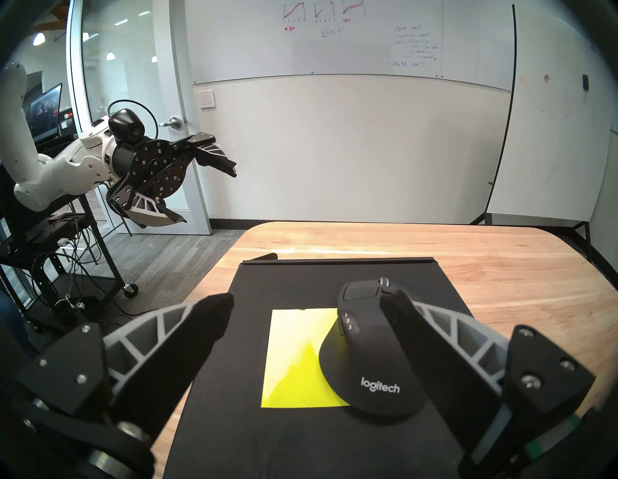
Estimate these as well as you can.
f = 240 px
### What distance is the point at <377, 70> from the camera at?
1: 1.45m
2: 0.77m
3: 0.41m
1: 1.45m

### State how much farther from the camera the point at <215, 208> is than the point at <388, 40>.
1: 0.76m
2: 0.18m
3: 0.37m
1: 0.76m

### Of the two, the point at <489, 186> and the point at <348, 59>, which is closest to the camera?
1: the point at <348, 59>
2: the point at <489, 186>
1: the point at <348, 59>

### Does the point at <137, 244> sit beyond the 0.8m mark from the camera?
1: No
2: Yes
2: Yes

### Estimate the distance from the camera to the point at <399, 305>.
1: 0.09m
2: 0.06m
1: 0.09m

